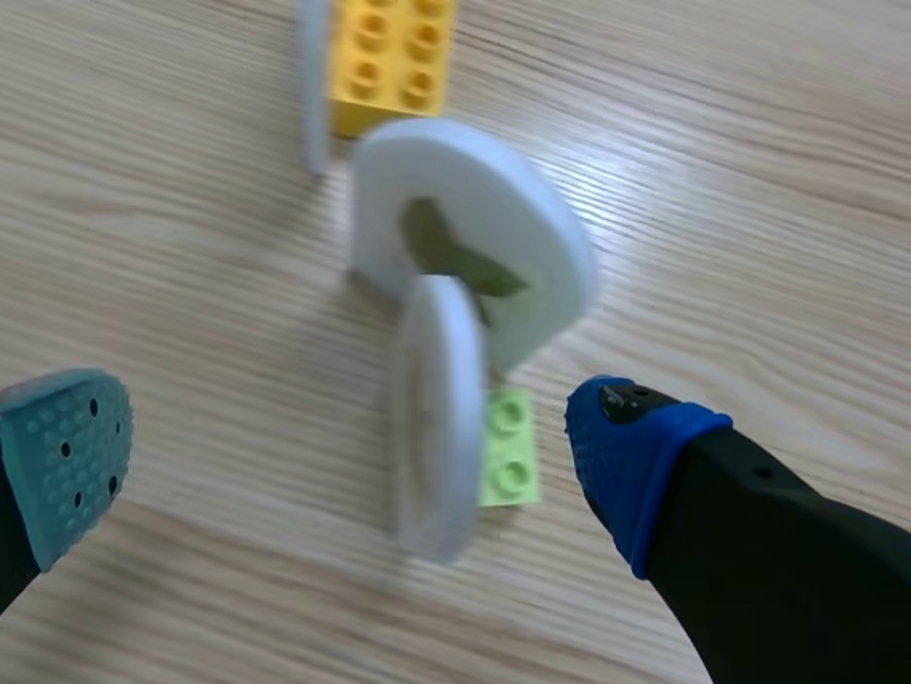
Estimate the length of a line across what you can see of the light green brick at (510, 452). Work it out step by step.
True size ≈ 3.3 cm
Opposite edges: (510, 387), (510, 504)
Size in pixels = 504 − 387 = 117 px
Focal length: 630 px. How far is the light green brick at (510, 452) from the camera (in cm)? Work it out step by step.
Distance from the camera = focal length × true size ÷ size in pixels = 630 × 3.3 ÷ 117 = 17.8 cm
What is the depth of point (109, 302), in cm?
19.6
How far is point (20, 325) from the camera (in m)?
0.192
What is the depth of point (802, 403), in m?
0.203
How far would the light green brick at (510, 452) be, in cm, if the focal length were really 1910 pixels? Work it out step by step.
Distance from the camera = focal length × true size ÷ size in pixels = 1910 × 3.3 ÷ 117 = 53.9 cm
